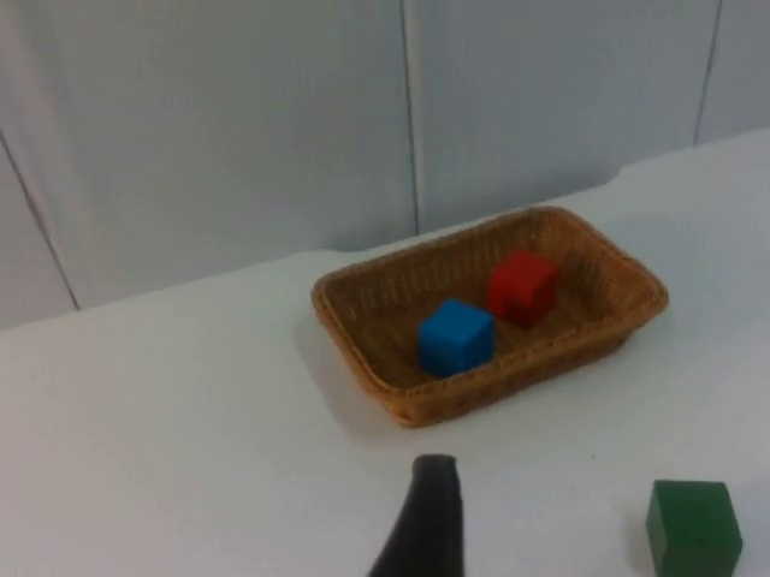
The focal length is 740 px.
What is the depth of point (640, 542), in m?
0.540
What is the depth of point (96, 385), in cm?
70.6
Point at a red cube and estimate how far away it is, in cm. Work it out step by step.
Position in the image: (522, 283)
Edges: (507, 320), (539, 256)
Size in the image = sqrt((539 - 507)^2 + (320 - 256)^2) = 72 px
True size ≈ 6.8 cm
Distance from the camera = focal length * true size / size in the image = 740 * 6.8 / 72 = 69.9 cm
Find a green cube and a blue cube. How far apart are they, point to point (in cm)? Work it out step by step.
Green cube: pixel (693, 531), depth ≈ 48.9 cm
Blue cube: pixel (458, 335), depth ≈ 63.1 cm
Difference across the image ≈ 18.6 cm
Depth difference = 63.1 - 48.9 = 14.2 cm
Distance = sqrt(difference across the image^2 + depth difference^2) = sqrt(18.6^2 + 14.2^2) = 23.4 cm
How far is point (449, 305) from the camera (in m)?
0.665
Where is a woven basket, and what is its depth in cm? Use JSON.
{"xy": [373, 303], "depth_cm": 73.0}
